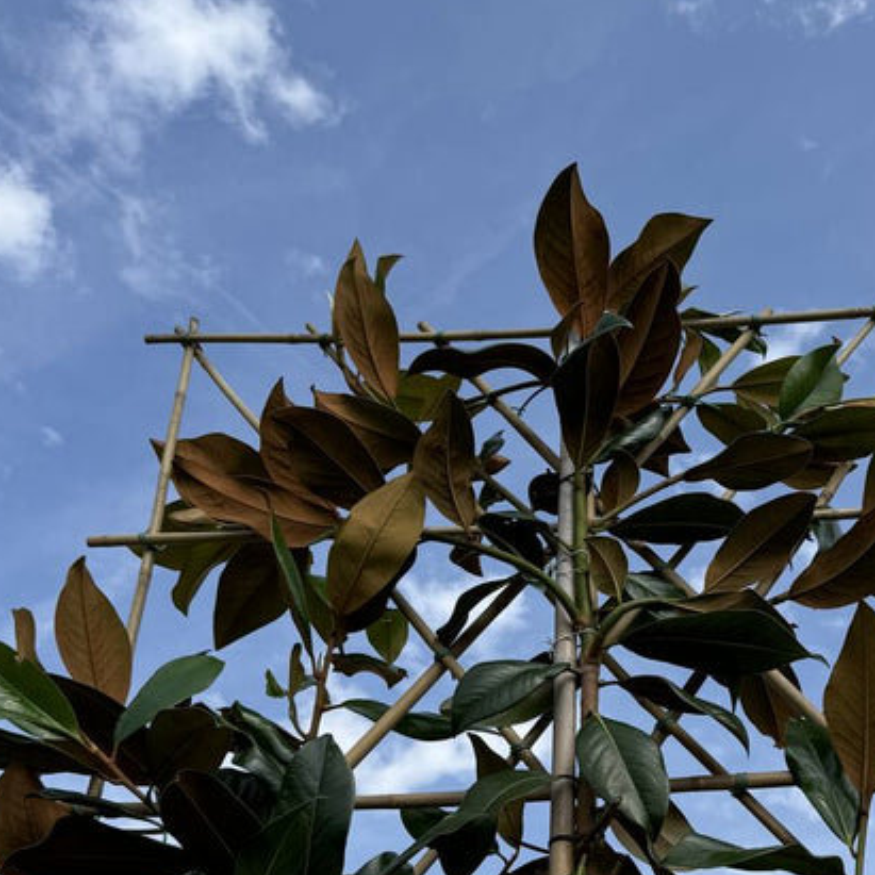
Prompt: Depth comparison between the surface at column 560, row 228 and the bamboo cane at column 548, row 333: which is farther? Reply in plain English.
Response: Of the surface at column 560, row 228 and the bamboo cane at column 548, row 333, the camera is farther from the bamboo cane at column 548, row 333.

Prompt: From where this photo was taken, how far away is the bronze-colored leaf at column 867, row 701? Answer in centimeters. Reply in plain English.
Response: The bronze-colored leaf at column 867, row 701 lies at roughly 167 centimeters from the camera.

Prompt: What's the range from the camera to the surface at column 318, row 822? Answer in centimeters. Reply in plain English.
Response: Measured from the camera, the surface at column 318, row 822 is 162 centimeters away.

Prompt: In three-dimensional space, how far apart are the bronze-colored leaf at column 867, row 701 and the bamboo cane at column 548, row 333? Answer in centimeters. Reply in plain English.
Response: The bronze-colored leaf at column 867, row 701 and the bamboo cane at column 548, row 333 are 86 centimeters apart.

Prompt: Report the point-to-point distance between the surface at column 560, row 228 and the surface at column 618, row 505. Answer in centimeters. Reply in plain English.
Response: From the surface at column 560, row 228 to the surface at column 618, row 505 it is 32 centimeters.

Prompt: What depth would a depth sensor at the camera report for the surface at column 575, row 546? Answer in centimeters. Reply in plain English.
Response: The estimated depth of the surface at column 575, row 546 from the camera is 194 centimeters.

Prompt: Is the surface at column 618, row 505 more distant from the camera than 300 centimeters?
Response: no

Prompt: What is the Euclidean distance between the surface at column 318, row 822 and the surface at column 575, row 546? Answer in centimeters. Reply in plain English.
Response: Going straight from the surface at column 318, row 822 to the surface at column 575, row 546 covers 49 centimeters.

